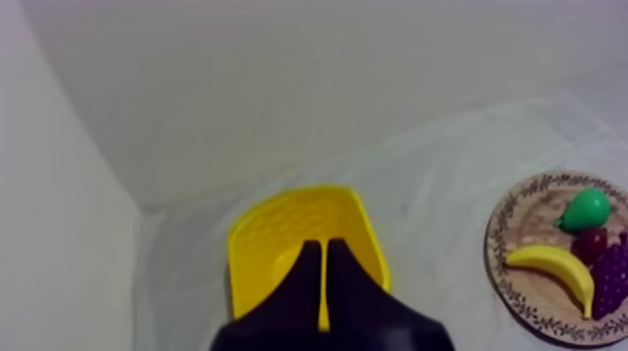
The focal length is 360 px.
Input: How far from the basket located at (280, 229) is the point at (439, 218) (cm)? Number only.
Output: 26
Input: Work out how far the pear located at (586, 208) is from the point at (459, 194). Measure in cm. Number only.
Output: 23
Input: Depth to the point at (26, 125), please. Measure in cm. Number only.
Output: 43
Input: Compared with the point at (439, 218), is the pear located at (586, 208) closer to the camera?
Output: yes
Input: distance camera the point at (176, 328)
Measure in cm. Number only.
Output: 54
Input: Is the basket located at (280, 229) at less than 40 cm from the camera?
Output: no
